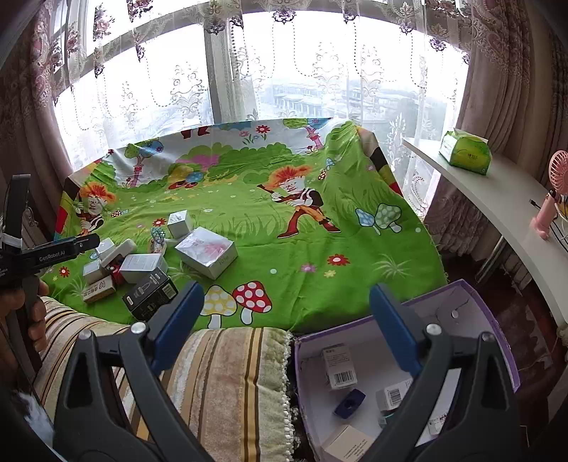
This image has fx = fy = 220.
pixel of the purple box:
(462, 288)
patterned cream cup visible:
false
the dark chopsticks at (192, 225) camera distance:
can't see any dark chopsticks
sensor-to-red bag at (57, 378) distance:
no red bag in view
